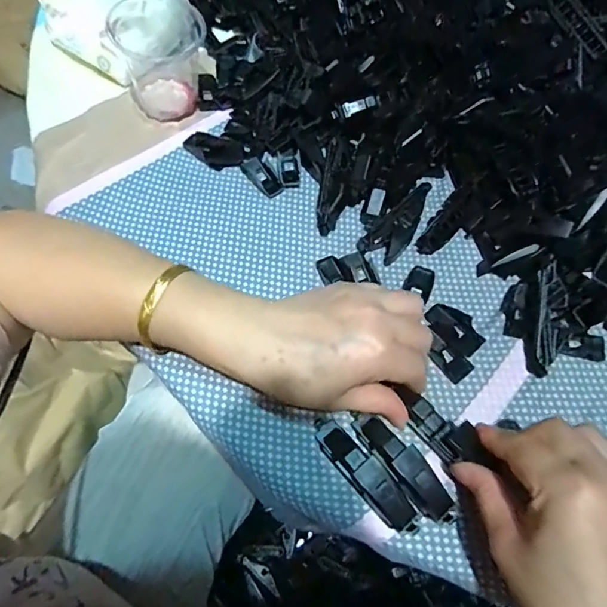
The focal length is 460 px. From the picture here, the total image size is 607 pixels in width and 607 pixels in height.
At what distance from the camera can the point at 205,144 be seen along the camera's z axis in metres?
0.395

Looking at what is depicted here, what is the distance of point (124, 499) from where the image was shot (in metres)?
0.367

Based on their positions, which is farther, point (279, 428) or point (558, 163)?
point (558, 163)

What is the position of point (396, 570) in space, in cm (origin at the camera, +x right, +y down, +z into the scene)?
(16.9, 48.7, 84.4)

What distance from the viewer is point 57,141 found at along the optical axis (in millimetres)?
392

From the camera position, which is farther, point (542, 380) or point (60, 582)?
point (542, 380)

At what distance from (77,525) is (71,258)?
22.5 centimetres

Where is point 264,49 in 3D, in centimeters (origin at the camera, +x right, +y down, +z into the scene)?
(-3.6, -23.2, 42.3)

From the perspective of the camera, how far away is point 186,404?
0.304 meters

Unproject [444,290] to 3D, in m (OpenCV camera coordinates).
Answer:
(0.104, -0.010, 0.341)

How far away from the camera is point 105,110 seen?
40.7cm

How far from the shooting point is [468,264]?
0.351 meters

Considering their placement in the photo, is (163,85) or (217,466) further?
(163,85)

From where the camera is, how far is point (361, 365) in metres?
0.245

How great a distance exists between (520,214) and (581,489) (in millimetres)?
205

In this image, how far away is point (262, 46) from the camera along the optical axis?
423mm

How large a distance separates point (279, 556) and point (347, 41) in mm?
815

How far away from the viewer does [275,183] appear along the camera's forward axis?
0.381 m

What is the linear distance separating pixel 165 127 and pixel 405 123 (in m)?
0.203

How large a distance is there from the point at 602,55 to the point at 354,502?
1.435 feet

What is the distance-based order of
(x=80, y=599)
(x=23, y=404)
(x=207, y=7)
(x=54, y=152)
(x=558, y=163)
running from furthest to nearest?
(x=23, y=404), (x=207, y=7), (x=54, y=152), (x=558, y=163), (x=80, y=599)

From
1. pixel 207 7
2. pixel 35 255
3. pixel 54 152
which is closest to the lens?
pixel 35 255

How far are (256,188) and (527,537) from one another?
29.8cm
